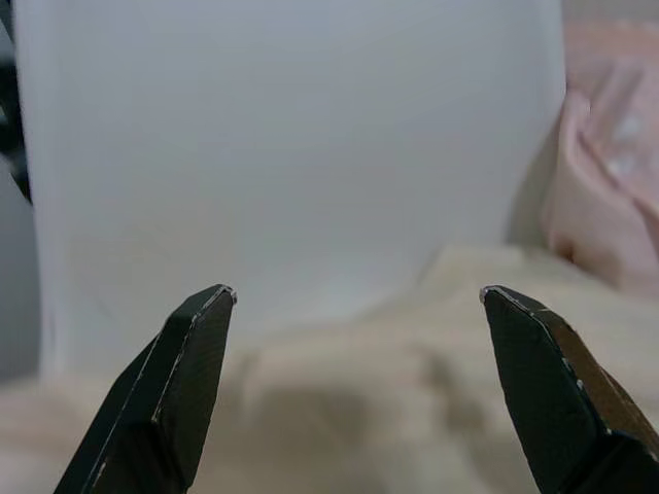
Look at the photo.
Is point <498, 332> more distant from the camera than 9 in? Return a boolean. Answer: false
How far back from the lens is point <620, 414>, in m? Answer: around 0.066 m
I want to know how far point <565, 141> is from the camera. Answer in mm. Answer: around 288 mm
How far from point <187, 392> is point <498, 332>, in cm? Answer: around 7.2 cm
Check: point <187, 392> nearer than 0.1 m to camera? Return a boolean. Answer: true
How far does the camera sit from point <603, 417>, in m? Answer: around 0.066 m
